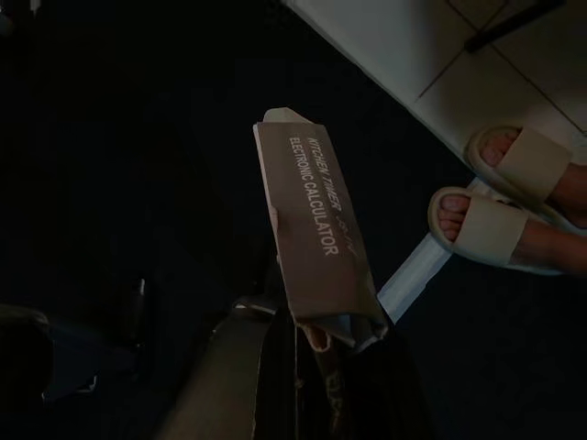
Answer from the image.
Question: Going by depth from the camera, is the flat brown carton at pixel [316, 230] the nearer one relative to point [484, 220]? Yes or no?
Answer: Yes.

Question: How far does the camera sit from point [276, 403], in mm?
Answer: Somewhere near 64 mm.

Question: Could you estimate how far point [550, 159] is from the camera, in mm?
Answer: Around 578 mm.

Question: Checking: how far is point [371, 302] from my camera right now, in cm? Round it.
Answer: Looks like 7 cm.

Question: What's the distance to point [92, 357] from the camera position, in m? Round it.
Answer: I'd estimate 0.51 m.

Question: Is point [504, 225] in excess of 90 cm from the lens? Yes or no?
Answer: No.

